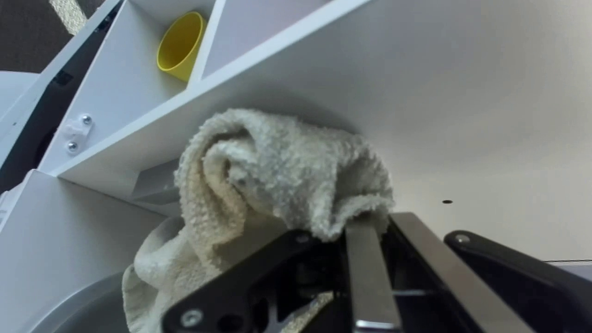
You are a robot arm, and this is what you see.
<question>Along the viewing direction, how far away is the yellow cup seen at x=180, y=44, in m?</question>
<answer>0.389 m</answer>
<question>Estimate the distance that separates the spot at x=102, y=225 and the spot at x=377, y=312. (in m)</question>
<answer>0.210 m</answer>
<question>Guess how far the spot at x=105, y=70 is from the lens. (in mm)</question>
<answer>331 mm</answer>
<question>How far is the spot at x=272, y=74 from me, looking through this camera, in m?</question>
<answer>0.105 m</answer>
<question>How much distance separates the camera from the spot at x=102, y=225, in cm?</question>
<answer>22.5 cm</answer>
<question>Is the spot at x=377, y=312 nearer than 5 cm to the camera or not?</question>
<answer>no</answer>
